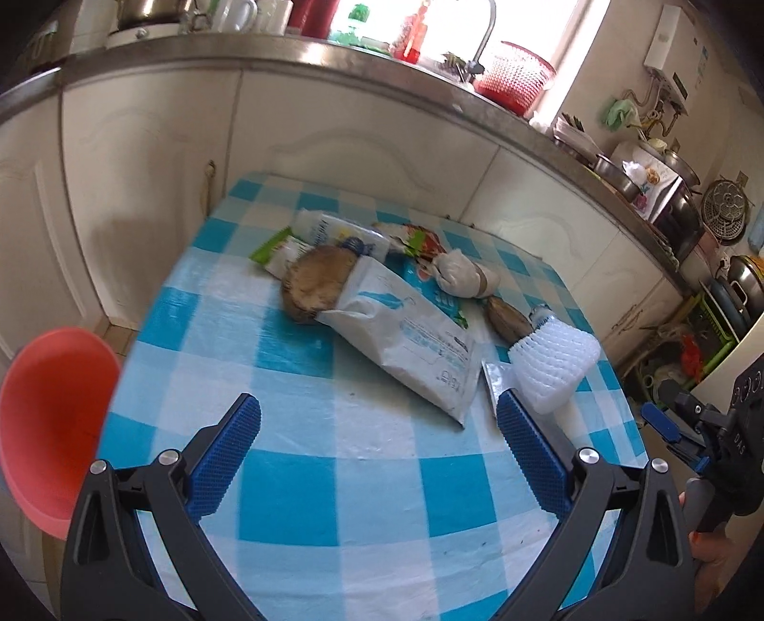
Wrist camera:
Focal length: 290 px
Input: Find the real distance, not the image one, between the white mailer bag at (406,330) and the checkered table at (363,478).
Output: Around 11.9 centimetres.
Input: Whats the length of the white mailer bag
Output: My estimate is 13.9 centimetres.
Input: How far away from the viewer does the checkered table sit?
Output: About 15.6 centimetres from the camera.
